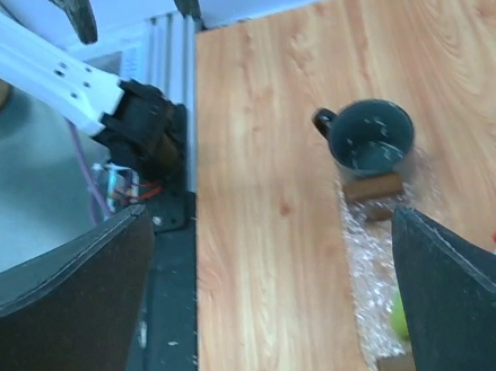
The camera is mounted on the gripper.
In which direction and by how much should the end effector translate sideways to align with the mug? Use a full sentence. In the left-right direction, the mug is displaced from the claw by 11.8 cm right.
What's the z-distance of the mug from the camera? Use a full sentence. The mug appears at a camera distance of 57.4 cm.
